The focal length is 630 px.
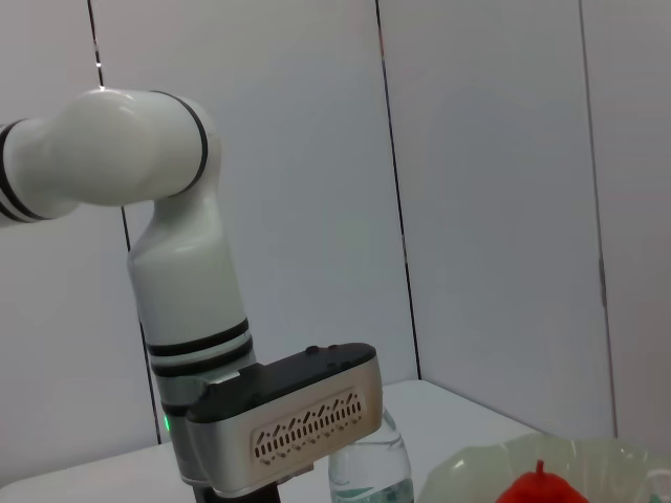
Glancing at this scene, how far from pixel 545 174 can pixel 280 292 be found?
1.373 ft

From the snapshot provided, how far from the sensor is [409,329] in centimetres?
100.2

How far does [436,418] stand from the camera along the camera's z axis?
0.829 meters

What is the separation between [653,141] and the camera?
1.799 ft

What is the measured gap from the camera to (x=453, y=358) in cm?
90.9

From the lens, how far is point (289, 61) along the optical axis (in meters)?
0.912

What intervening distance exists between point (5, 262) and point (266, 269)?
0.332 metres

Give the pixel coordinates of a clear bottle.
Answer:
[367,474]

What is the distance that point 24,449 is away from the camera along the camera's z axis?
815mm

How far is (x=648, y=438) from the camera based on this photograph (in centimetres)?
60.3

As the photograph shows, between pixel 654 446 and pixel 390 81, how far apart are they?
0.606 metres

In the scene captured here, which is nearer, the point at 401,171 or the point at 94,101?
the point at 94,101

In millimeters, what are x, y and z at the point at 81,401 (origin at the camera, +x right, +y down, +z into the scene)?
(-341, 195, 836)

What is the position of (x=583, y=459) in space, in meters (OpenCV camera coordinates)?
(0.215, 0.185, 0.574)

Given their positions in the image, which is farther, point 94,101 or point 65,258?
point 65,258

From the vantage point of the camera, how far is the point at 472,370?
869 mm

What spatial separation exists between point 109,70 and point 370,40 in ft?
1.226
